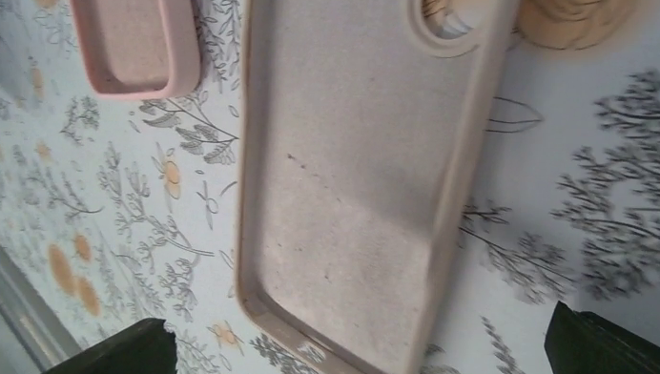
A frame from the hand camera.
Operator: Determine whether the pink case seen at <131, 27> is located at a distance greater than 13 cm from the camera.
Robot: Yep
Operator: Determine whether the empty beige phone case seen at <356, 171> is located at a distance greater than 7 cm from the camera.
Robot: Yep
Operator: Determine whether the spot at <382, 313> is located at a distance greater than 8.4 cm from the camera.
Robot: Yep
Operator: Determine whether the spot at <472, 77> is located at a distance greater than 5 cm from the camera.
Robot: Yep
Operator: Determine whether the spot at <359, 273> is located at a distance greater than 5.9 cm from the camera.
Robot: Yep
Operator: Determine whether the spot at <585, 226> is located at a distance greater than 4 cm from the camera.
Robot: Yep
